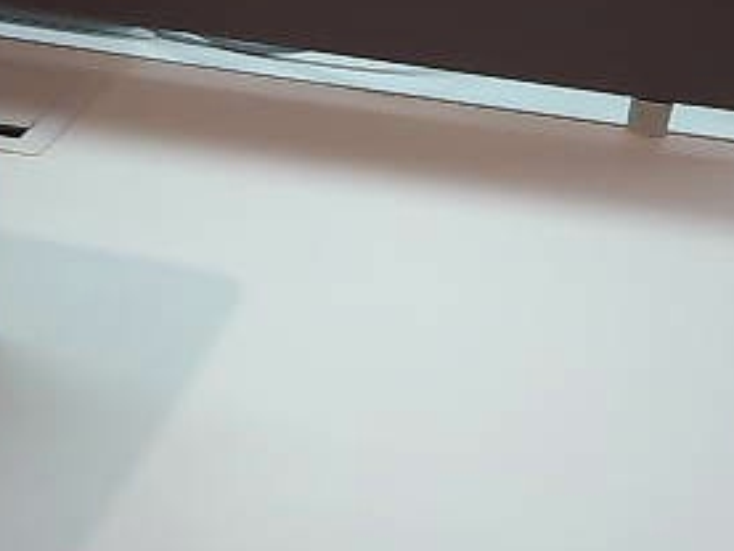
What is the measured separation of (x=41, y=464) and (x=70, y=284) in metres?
0.109

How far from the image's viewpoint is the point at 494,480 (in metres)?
0.387

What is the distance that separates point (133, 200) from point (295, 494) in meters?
0.207

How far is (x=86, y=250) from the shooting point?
489mm

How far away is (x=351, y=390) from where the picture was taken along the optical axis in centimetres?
42.2

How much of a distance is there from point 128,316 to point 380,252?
0.380ft

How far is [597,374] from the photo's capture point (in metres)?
0.449

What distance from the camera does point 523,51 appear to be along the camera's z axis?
2.153 ft

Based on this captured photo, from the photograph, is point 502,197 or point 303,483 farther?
point 502,197

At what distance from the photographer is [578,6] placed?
640 mm

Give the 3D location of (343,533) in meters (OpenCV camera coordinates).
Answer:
(-0.007, 0.076, 0.358)

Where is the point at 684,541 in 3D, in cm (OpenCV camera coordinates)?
(9.8, 8.2, 37.0)

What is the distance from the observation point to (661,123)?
0.671 metres

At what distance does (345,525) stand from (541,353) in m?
0.128

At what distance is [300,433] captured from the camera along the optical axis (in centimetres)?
39.8

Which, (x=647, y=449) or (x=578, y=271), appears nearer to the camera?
(x=647, y=449)

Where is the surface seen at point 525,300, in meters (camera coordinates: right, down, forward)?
(0.065, 0.010, 0.492)

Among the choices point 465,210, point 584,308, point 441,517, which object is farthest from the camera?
point 465,210

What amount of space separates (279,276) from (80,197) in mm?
104

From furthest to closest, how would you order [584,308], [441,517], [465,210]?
[465,210]
[584,308]
[441,517]

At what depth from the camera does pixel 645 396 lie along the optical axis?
43.9 cm

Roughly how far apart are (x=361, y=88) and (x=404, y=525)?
1.217 ft

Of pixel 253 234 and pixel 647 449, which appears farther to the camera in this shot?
pixel 253 234
